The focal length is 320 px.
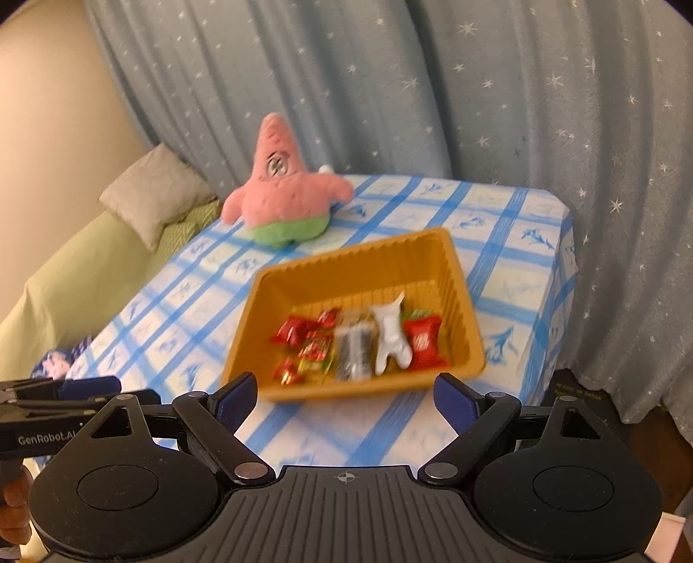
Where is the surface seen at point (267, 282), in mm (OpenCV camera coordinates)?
(-112, -25, 457)

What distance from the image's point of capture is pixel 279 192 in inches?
20.59

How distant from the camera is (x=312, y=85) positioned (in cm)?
70.5

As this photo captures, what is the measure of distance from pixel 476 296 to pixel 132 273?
1480 millimetres

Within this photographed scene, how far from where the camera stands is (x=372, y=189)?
700 mm

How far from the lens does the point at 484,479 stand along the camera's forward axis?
52 mm

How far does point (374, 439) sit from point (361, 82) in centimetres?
78.5

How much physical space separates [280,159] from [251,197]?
84 mm

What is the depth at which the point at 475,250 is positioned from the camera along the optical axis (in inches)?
17.85

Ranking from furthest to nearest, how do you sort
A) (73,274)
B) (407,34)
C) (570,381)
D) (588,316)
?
(73,274)
(570,381)
(588,316)
(407,34)

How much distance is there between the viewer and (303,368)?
1.256ft

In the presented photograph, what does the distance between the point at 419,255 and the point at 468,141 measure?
0.406 m

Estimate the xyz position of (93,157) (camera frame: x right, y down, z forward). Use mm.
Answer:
(-1324, -747, 1192)

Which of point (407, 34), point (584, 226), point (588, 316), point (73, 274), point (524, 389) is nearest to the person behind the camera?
point (524, 389)

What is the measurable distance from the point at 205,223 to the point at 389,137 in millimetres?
861

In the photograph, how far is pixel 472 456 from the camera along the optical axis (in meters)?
0.062

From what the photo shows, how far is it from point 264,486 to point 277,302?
1.364 feet

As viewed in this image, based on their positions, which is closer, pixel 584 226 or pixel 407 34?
pixel 407 34

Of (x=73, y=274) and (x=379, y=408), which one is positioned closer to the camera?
(x=379, y=408)

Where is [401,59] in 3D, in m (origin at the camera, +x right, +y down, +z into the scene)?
(0.105, -0.456, 0.485)

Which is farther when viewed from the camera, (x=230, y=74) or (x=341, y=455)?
(x=230, y=74)

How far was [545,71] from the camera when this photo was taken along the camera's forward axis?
1.252ft

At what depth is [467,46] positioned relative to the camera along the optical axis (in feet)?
1.498
